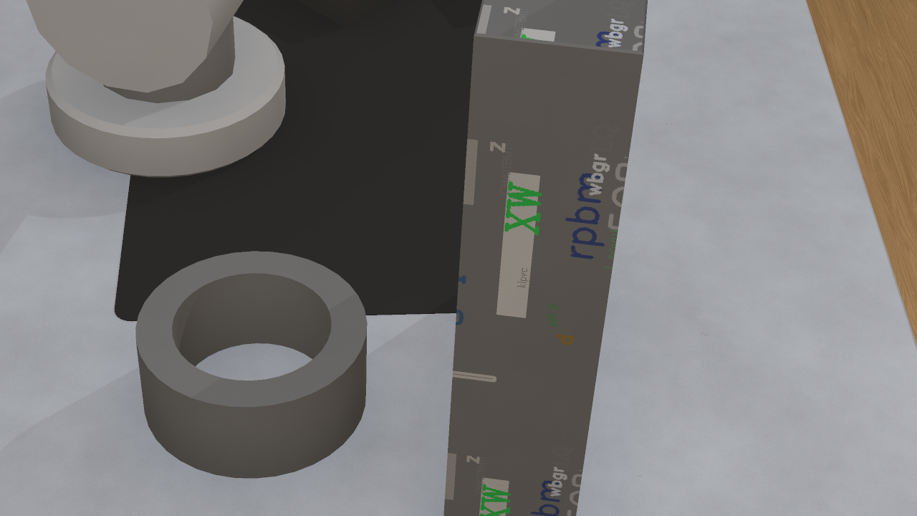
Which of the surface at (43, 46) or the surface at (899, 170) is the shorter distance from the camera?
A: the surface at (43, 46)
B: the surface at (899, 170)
A
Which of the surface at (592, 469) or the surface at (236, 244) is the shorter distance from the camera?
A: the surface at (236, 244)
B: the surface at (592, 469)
B
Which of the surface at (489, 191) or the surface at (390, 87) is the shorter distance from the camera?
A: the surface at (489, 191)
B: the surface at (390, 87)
A
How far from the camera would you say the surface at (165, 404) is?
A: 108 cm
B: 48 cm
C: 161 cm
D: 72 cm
D
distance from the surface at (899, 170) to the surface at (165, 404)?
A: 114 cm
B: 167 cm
B
